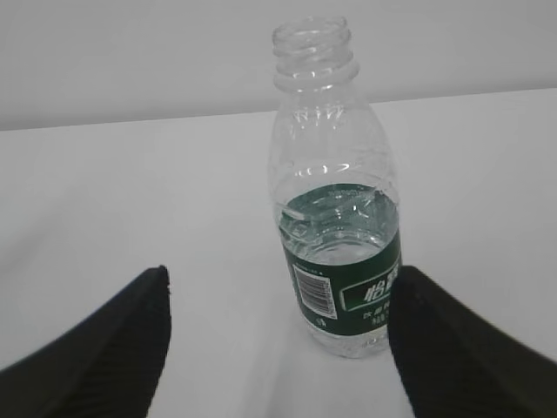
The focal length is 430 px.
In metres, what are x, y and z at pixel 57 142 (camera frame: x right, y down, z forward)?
(-0.290, -0.066, 0.561)

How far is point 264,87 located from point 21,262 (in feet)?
1.049

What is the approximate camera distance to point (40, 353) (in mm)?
77

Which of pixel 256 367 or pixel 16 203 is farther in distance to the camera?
pixel 16 203

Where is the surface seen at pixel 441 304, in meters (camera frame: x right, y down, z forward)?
(0.035, 0.024, 0.094)

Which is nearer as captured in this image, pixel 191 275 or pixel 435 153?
pixel 191 275

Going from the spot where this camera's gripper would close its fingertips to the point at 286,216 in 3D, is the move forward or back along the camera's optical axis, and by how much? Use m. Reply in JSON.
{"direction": "forward", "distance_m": 0.056}

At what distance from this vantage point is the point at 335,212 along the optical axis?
0.552ft

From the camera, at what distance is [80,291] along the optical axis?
31.0cm

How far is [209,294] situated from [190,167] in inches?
7.18

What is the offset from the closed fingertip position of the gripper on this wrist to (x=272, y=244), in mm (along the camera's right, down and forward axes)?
(-5, 12, 190)

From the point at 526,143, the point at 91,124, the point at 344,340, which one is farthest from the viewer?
the point at 91,124

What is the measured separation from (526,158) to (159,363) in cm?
32.3

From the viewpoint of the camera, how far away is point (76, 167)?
48.5cm

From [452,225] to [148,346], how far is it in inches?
9.38

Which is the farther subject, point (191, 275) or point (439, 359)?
point (191, 275)

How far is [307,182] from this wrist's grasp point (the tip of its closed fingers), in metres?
0.056

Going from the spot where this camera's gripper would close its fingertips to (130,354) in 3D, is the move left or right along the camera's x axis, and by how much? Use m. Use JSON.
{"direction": "left", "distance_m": 0.031}

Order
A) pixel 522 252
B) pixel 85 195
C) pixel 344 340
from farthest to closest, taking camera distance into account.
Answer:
1. pixel 85 195
2. pixel 522 252
3. pixel 344 340

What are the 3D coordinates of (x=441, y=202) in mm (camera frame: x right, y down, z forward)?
(117, 7, 311)

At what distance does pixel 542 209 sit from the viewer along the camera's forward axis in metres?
0.285

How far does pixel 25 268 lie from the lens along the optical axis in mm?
346

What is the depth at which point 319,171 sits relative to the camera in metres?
0.166

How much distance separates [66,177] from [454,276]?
1.327 ft

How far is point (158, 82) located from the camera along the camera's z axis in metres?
0.554

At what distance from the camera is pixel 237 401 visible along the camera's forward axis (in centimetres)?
21.7

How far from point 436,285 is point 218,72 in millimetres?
472
